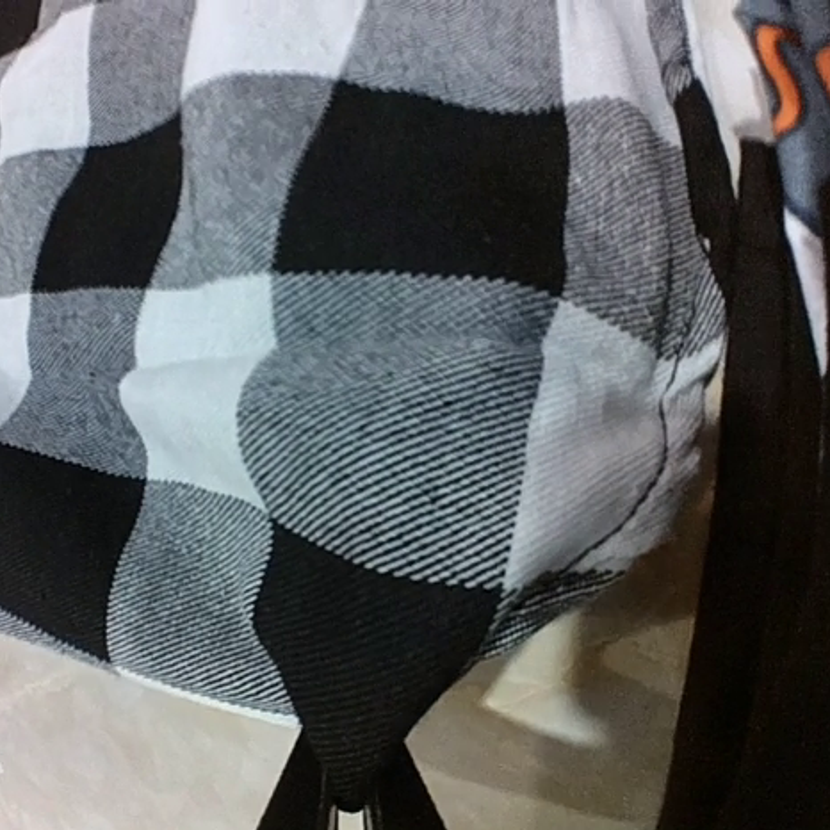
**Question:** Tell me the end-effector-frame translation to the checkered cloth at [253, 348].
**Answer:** left by 1.5 centimeters, then up by 5.8 centimeters, then forward by 2.9 centimeters

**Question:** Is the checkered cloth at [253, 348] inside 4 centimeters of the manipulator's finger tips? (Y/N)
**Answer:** N

